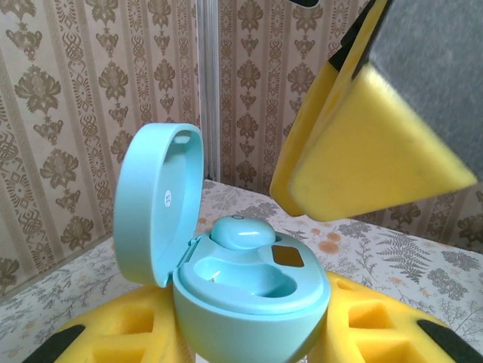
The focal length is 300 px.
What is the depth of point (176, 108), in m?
0.748
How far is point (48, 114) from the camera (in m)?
0.485
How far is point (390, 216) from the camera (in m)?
0.703
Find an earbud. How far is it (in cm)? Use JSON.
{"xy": [235, 232], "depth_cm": 9.0}
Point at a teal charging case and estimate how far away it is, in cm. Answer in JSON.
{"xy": [229, 325], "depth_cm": 5.7}
